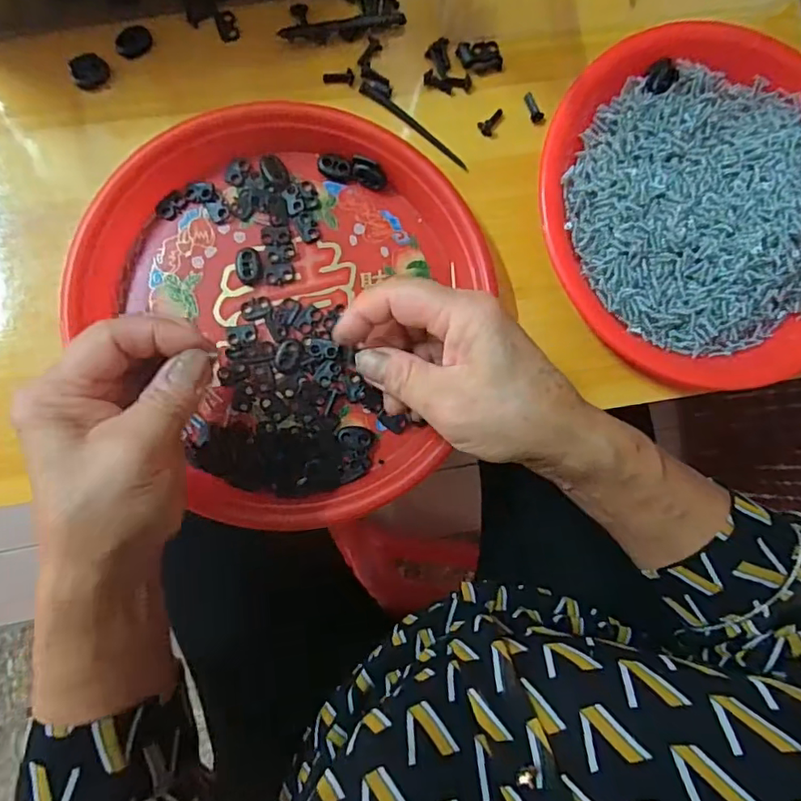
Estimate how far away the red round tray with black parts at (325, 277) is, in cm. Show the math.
Opposite edges: (60, 293), (496, 293)
True size ≈ 25.5 cm
Size in pixels = 496 - 60 = 436 px
Focal length ≈ 560 px
Distance = focal length × true size / size in pixels = 560 × 25.5 / 436 = 32.8 cm
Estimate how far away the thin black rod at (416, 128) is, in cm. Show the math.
Opposite edges: (360, 84), (465, 164)
True size ≈ 8.3 cm
Size in pixels = √((465 - 360)² + (164 - 84)²) = 132 px
Distance = focal length × true size / size in pixels = 560 × 8.3 / 132 = 35.2 cm
